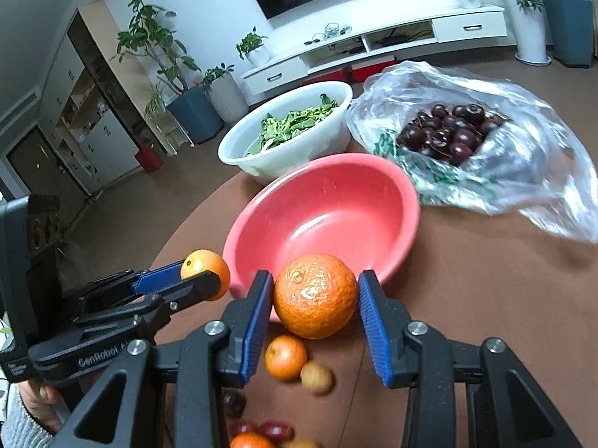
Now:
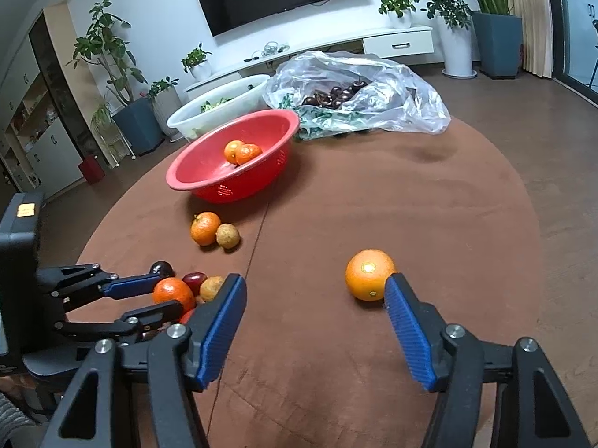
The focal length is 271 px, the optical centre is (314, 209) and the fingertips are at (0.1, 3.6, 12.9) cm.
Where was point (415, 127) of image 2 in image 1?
[572, 226]
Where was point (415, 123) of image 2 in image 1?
[575, 220]
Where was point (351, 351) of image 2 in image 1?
out of view
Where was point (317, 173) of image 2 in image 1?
[436, 273]
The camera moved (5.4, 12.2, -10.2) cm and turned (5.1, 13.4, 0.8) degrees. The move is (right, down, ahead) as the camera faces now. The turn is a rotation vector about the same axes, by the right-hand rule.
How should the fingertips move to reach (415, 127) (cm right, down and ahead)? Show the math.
In image 1: (572, 226)
Lens distortion: too large to triangulate
Depth by eye ≈ 28.9 cm
Right of the camera ≈ 11.6 cm
Down from the camera ≈ -9.6 cm
Offset = (right, down, depth) - fingertips = (11.6, -9.6, 28.9) - (0.1, 3.6, 12.9) = (11.5, -13.2, 16.0) cm
Between the fingers? no
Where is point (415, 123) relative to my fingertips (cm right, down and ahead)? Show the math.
In image 1: (575, 220)
Lens distortion: too large to triangulate
Depth by eye ≈ 28.8 cm
Right of the camera ≈ 11.7 cm
Down from the camera ≈ -10.1 cm
Offset = (right, down, depth) - fingertips = (11.7, -10.1, 28.8) - (0.1, 3.6, 12.9) = (11.6, -13.7, 15.9) cm
Between the fingers? no
